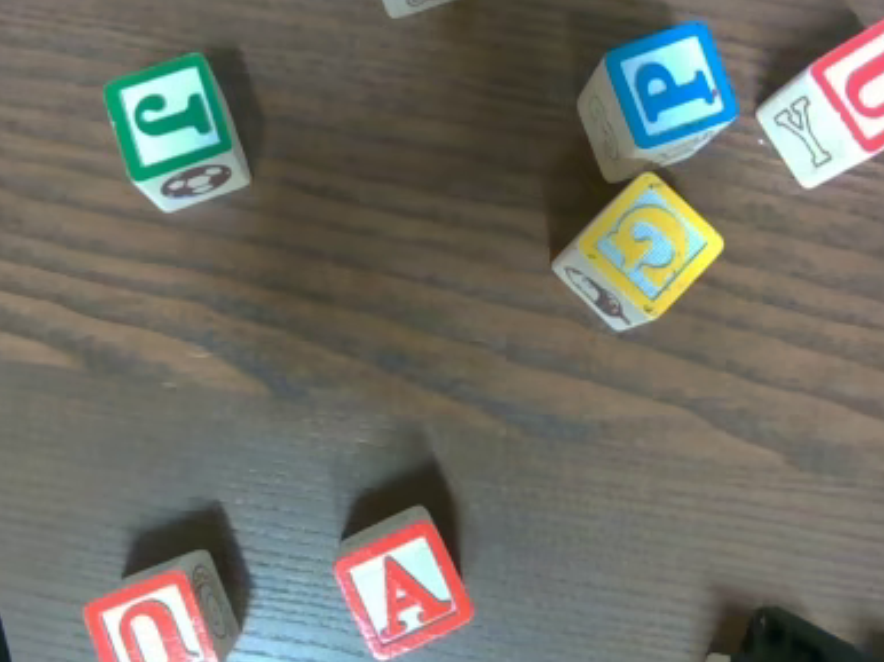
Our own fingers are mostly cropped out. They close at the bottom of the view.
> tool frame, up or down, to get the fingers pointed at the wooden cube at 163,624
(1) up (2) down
2
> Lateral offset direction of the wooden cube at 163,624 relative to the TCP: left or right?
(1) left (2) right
1
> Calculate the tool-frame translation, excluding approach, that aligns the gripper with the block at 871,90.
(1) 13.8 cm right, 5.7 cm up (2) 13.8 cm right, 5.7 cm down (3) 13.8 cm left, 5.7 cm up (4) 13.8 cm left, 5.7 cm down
1
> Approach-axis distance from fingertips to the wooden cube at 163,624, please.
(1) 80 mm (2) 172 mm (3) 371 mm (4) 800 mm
1
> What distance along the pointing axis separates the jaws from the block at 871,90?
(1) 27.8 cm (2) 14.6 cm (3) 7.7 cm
2
